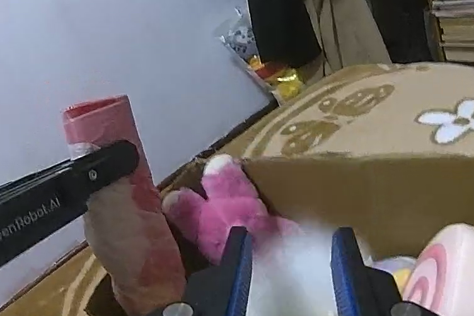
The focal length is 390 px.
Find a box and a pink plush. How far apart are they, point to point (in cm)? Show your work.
Box: at (394, 200), depth ≈ 23.5 cm
Pink plush: at (234, 203), depth ≈ 24.7 cm
Difference in the image plane ≈ 10.1 cm
Depth difference = 24.7 - 23.5 = 1.2 cm
Distance = sqrt(difference in the image plane^2 + depth difference^2) = sqrt(10.1^2 + 1.2^2) = 10.2 cm
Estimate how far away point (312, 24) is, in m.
1.169
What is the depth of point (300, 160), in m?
0.245
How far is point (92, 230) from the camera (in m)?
0.181
